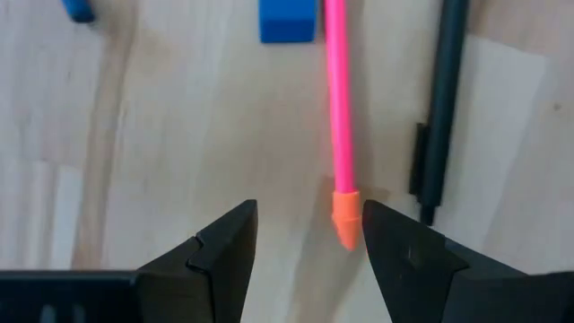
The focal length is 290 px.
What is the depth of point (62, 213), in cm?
11.9
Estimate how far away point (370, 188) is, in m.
0.13
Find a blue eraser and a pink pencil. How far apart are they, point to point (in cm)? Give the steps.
Blue eraser: pixel (288, 16), depth ≈ 10.9 cm
Pink pencil: pixel (345, 194), depth ≈ 11.9 cm
Gap in the image plane ≈ 7.2 cm
Depth gap = 11.9 - 10.9 = 1.0 cm
Distance = sqrt(gap in the image plane^2 + depth gap^2) = sqrt(7.2^2 + 1.0^2) = 7.3 cm
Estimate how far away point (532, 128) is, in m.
0.13
